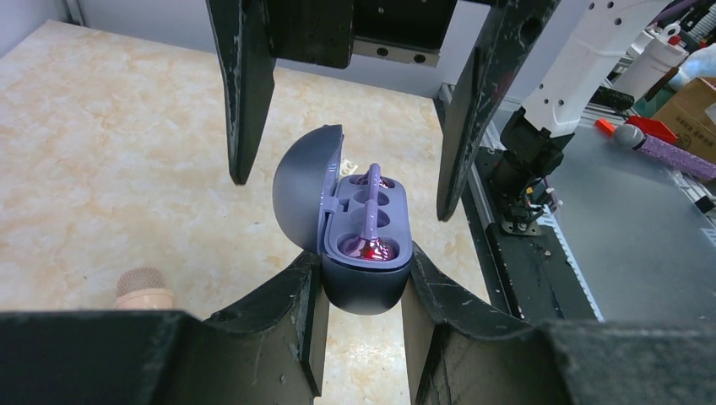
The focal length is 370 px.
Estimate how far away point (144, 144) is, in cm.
49.3
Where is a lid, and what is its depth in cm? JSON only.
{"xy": [309, 166], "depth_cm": 12.2}
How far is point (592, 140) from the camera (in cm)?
81.3
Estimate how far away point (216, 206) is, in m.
0.459
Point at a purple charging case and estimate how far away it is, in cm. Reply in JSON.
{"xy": [319, 202], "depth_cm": 11.6}
